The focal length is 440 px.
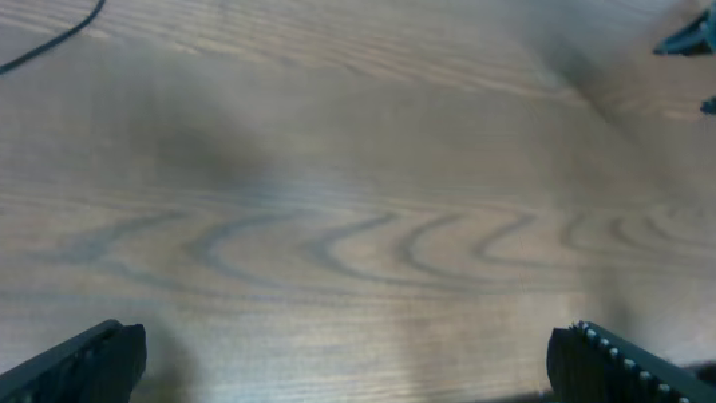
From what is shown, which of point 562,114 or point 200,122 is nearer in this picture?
point 200,122

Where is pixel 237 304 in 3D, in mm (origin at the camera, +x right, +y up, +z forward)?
(-108, -92, 389)

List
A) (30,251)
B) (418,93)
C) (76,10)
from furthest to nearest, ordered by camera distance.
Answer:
(418,93), (76,10), (30,251)

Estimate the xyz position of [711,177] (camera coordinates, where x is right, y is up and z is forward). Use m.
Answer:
(0.584, 0.040, 0.722)

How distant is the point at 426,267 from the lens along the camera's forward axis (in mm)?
470

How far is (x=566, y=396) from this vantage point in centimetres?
9.5

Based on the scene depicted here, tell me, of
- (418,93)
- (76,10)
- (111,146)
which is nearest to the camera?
(111,146)

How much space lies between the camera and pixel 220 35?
477mm

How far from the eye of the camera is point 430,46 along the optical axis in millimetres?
590

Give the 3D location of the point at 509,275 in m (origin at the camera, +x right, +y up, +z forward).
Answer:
(0.174, -0.085, 0.506)

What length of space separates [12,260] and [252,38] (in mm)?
319

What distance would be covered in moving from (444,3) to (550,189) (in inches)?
12.10

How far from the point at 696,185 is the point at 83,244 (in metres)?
0.847

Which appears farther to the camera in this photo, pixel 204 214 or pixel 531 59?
pixel 531 59

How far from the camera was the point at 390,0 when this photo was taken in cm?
59.3

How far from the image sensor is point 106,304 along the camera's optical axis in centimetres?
35.1

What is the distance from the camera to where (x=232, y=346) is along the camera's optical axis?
1.232 feet

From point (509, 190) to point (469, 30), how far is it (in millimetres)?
251

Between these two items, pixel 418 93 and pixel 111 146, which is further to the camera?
pixel 418 93

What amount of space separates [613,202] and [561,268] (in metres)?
0.155

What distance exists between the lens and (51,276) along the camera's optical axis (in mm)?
344

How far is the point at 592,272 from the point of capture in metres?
0.554

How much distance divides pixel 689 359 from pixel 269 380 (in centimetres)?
53.8
